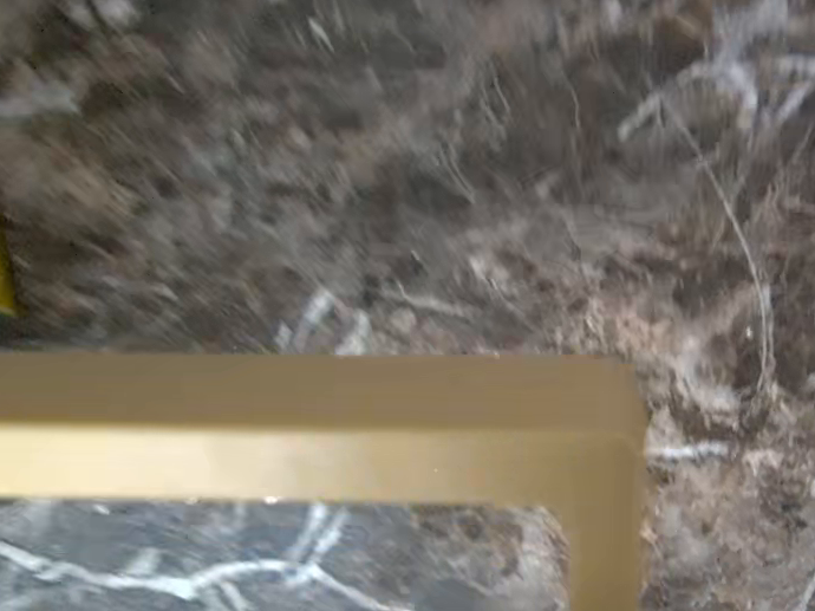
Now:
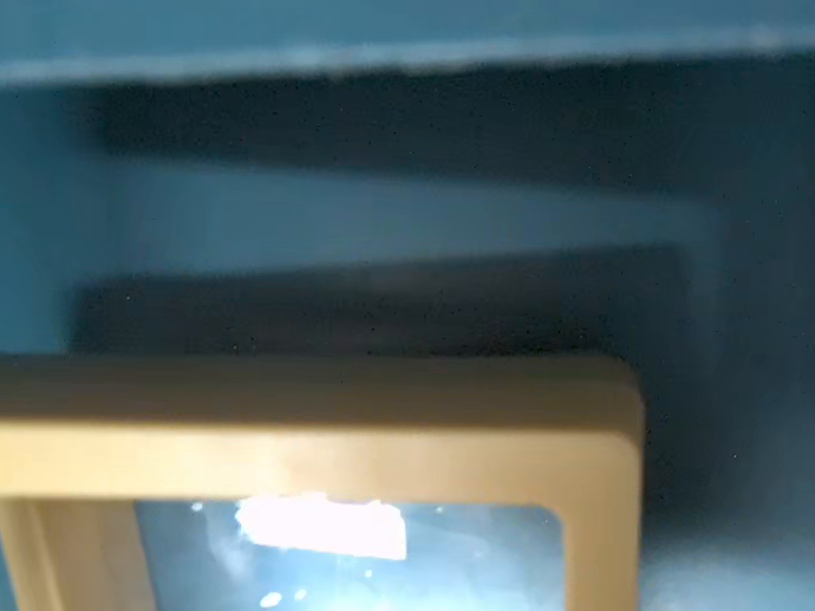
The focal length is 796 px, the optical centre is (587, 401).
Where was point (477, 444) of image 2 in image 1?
moved
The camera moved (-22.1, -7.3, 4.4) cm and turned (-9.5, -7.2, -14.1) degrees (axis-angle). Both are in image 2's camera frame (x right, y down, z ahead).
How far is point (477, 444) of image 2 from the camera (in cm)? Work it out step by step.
Same point in image 1: it moved, so can't triangulate
Estimated depth ~ 7.3 cm
